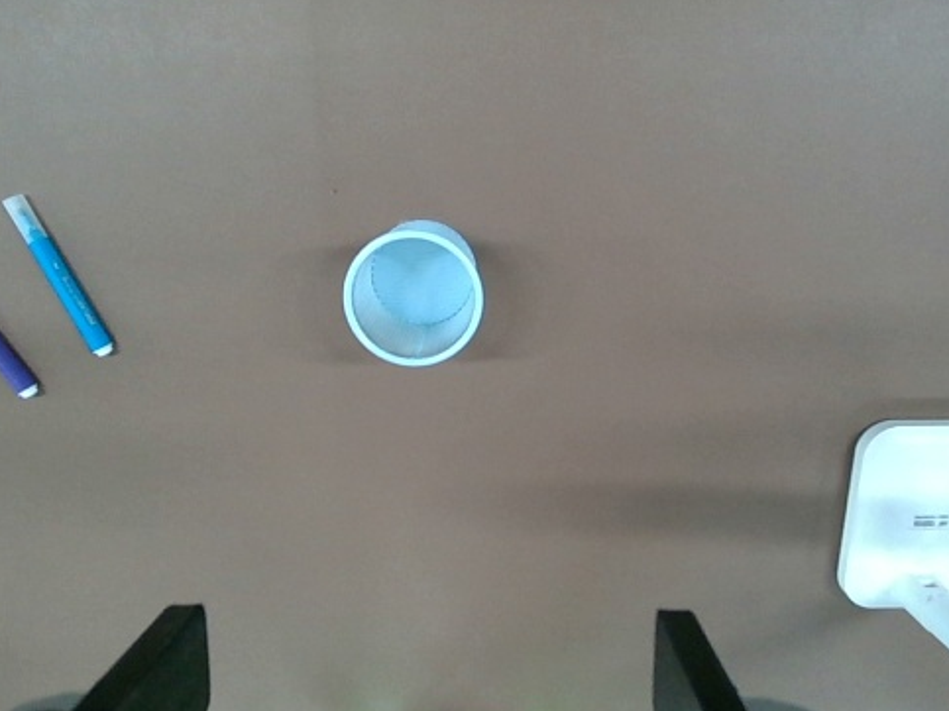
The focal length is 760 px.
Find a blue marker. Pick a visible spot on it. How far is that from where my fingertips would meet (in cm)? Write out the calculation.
Where the fingertips would meet: pixel (440, 629), depth ≈ 16.4 cm
Blue marker: pixel (50, 260), depth ≈ 57.0 cm
Forward = object depth - fingertip depth = 57.0 - 16.4 = 40.6 cm
Right of the fingertips ≈ -32.1 cm
Down from the fingertips ≈ -13.0 cm
Distance = sqrt(forward^2 + right^2 + down^2) = sqrt(40.6^2 + (-32.1)^2 + (-13.0)^2) = 53.4 cm
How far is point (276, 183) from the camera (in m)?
0.563
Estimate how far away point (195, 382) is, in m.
0.605
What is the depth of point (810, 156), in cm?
56.2
